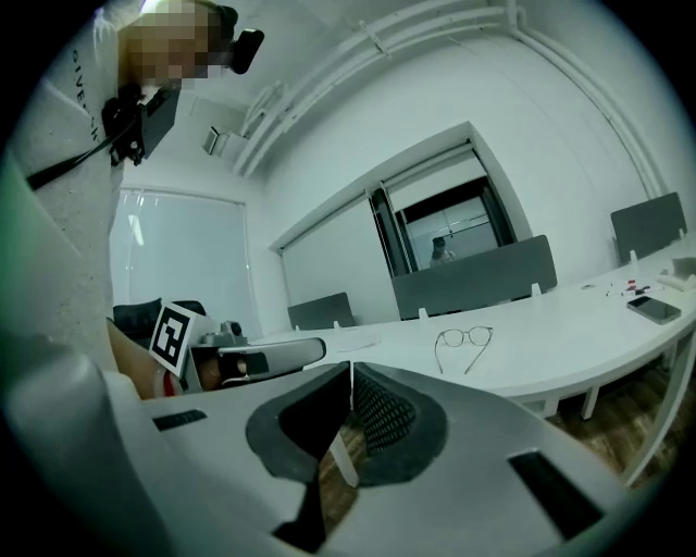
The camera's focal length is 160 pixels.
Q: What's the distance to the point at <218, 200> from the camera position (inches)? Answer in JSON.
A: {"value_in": 60.0}
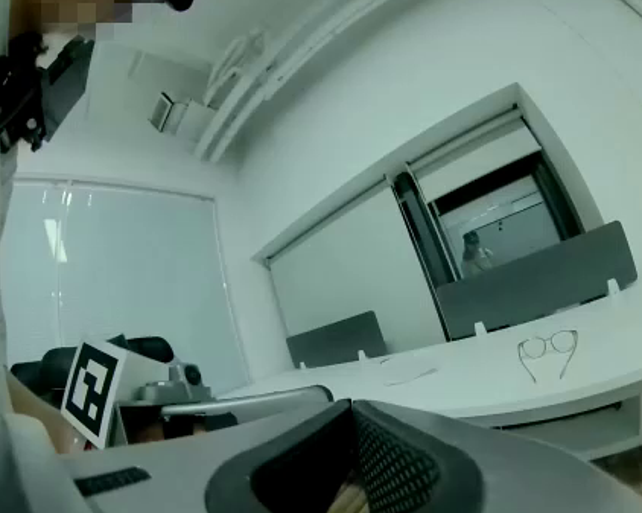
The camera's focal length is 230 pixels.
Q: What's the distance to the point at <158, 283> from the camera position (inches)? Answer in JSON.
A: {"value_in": 60.1}
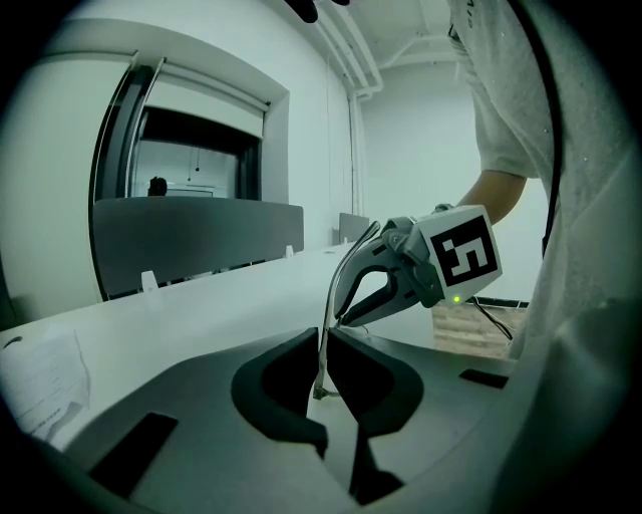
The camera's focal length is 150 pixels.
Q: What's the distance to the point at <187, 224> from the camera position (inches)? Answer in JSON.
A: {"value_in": 14.2}
